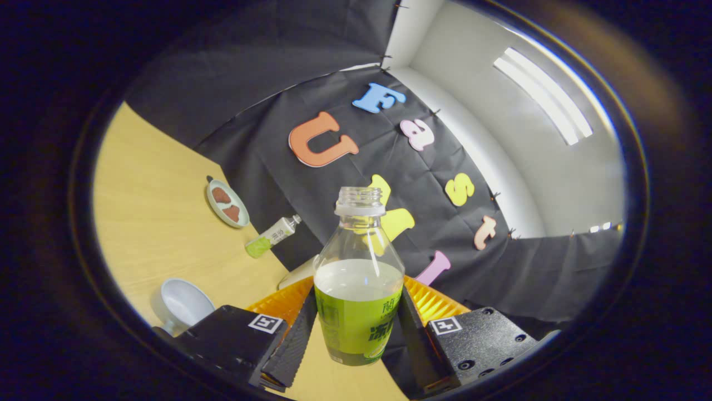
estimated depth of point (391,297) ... 0.096 metres
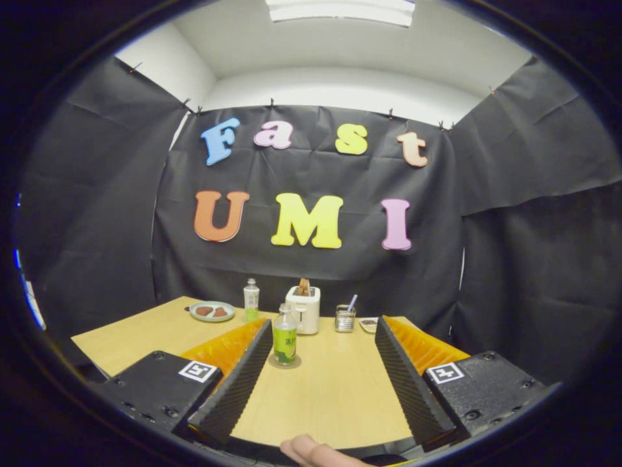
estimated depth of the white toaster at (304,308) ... 0.696 metres
